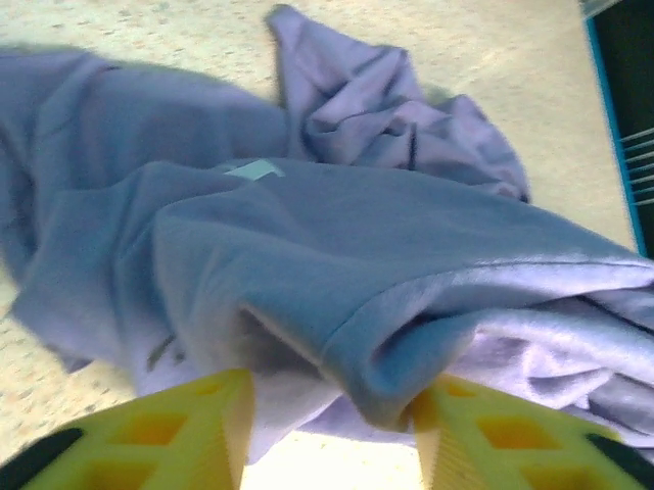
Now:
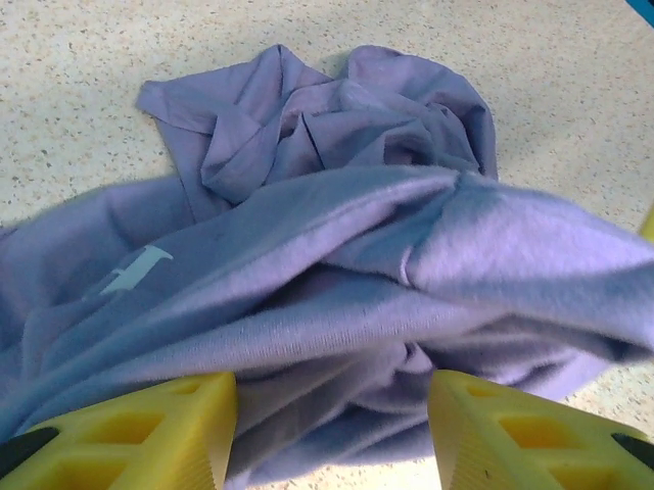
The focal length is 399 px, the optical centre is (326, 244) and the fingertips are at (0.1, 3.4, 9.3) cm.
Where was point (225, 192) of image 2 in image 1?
[323, 150]
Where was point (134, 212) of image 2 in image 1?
[246, 124]
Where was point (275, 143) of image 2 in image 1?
[375, 133]
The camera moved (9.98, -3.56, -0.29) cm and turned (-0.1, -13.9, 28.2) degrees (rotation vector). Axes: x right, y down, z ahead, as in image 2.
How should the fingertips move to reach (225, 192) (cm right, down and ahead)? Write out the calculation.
Match in image 1: (323, 150)
Lens distortion: small
With the camera's turn undone = (323, 150) rotated by (0.1, 13.9, -28.2) degrees = (372, 137)
Disparity in x = 372 - 225 = 147 px
Pixels from centre = 372 - 326 = 46 px
Depth = (focal length * move right - pixels from centre * move ahead) / disparity = (399 * 9.98 - 46 * (-0.29)) / 147 = (3982.02 - (-13.34)) / 147 = 3995.36 / 147 = 27.2 cm
Right of the camera = (x - centre x) * depth / focal length = (225 - 326) * 27.2 / 399 = -6.9 cm
Down from the camera = (y - centre y) * depth / focal length = (192 - 244) * 27.2 / 399 = -3.5 cm
Offset = (right, down, depth) - fingertips = (-6.9, -3.5, 27.2) - (0.1, 3.4, 9.3) = (-7.0, -6.9, 17.9) cm
Between the fingers? no
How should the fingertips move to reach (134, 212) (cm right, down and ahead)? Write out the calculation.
Match in image 1: (246, 124)
Lens distortion: small
With the camera's turn undone = (246, 124) rotated by (0.1, 13.9, -28.2) degrees = (295, 155)
Disparity in x = 295 - 134 = 161 px
Pixels from centre = 295 - 326 = -31 px
Depth = (focal length * move right - pixels from centre * move ahead) / disparity = (399 * 9.98 - (-31) * (-0.29)) / 161 = (3982.02 - 8.99) / 161 = 3973.03 / 161 = 24.7 cm
Right of the camera = (x - centre x) * depth / focal length = (134 - 326) * 24.7 / 399 = -11.9 cm
Down from the camera = (y - centre y) * depth / focal length = (212 - 244) * 24.7 / 399 = -2.0 cm
Offset = (right, down, depth) - fingertips = (-11.9, -2.0, 24.7) - (0.1, 3.4, 9.3) = (-12.0, -5.4, 15.4) cm
Between the fingers? no
